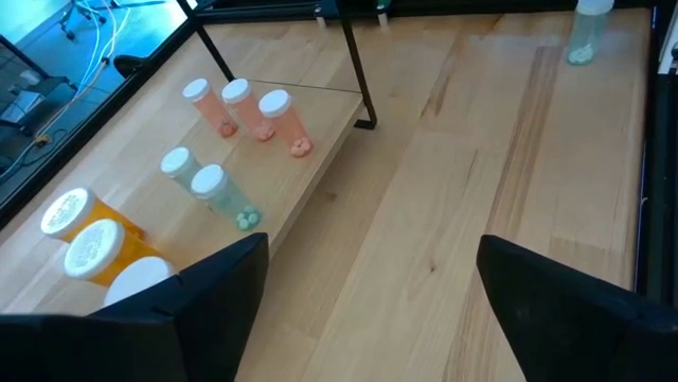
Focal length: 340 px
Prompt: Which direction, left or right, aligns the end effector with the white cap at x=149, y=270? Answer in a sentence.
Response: To reach the white cap at x=149, y=270, the hand has to go left.

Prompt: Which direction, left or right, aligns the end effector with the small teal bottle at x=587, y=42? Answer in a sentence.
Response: To reach the small teal bottle at x=587, y=42, the hand has to go right.

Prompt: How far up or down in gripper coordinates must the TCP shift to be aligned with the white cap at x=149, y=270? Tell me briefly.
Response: Shift 2.4 inches down.

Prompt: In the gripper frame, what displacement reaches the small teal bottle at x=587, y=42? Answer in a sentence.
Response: Go 8.9 inches to the right, 3.2 inches up and 10.3 inches forward.

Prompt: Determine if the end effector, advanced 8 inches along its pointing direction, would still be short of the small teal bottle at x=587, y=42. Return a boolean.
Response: true

